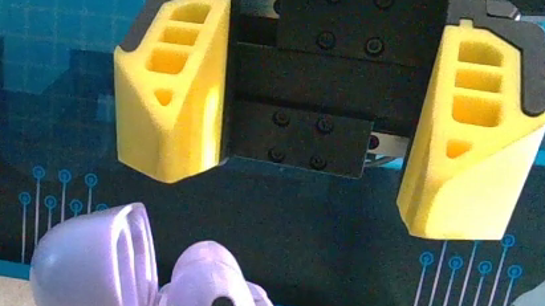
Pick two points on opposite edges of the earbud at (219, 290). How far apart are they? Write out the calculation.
Physical size ≈ 1.2 cm
Edges: (166, 290), (249, 290)
Size in the image = 249 - 166 = 83 px
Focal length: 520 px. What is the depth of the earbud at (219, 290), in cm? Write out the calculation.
Distance = focal length · physical size / size in the image = 520 · 1.2 / 83 = 7.5 cm
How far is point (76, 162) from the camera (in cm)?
68.4
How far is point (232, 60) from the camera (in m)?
0.18
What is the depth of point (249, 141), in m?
0.20
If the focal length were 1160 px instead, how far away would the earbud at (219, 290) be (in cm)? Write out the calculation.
Distance = focal length · physical size / size in the image = 1160 · 1.2 / 83 = 16.8 cm
